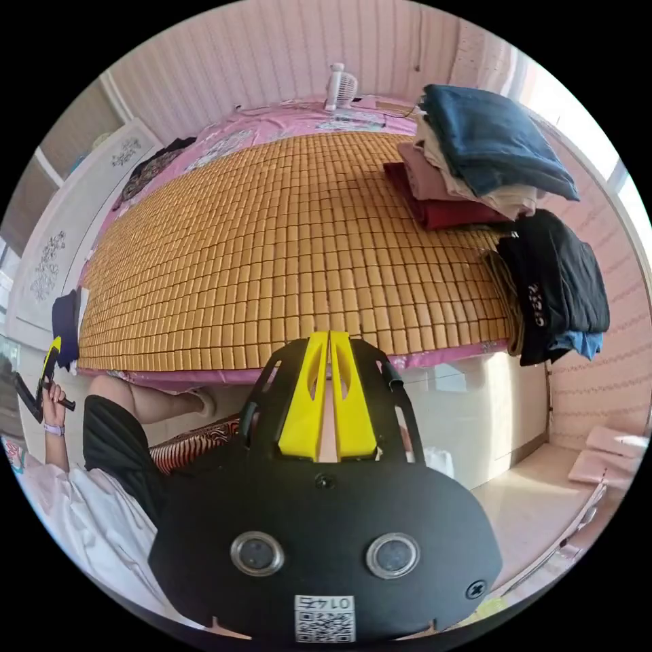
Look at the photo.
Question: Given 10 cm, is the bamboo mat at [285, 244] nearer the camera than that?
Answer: no

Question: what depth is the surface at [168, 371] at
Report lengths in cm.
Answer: 27.3

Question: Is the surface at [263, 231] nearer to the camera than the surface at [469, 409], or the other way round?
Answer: surface at [263, 231]

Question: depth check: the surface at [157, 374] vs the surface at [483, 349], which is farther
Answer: surface at [157, 374]

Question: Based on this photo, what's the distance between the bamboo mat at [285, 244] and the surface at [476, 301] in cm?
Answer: 33.8

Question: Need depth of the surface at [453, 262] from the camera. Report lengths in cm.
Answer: 27.6

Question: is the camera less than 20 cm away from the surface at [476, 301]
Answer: no

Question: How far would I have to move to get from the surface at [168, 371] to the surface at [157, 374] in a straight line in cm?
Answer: 5.0

